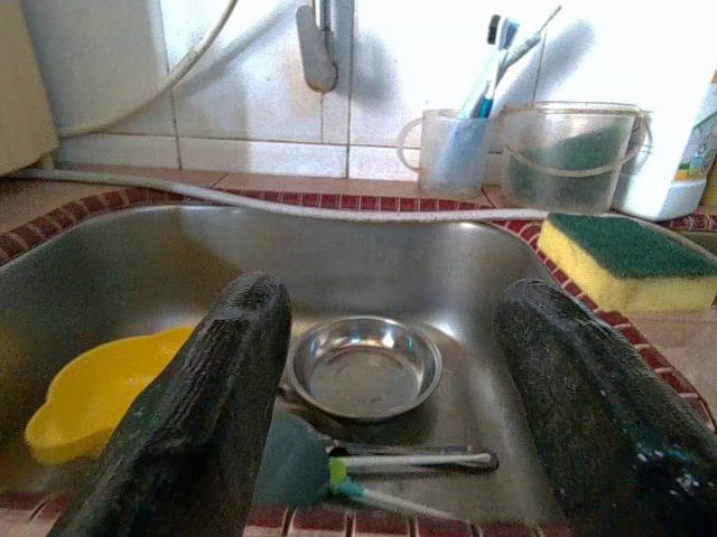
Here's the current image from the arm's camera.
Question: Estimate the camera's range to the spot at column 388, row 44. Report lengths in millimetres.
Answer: 445 mm

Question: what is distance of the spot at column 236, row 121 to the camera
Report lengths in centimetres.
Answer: 48.2 cm

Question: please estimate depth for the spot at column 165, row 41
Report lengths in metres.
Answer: 0.450 m

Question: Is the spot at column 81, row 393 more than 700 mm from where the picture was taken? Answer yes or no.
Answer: no

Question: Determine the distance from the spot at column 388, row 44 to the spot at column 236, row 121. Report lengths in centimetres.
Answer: 17.5 cm

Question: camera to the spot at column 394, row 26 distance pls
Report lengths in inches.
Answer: 17.3 in

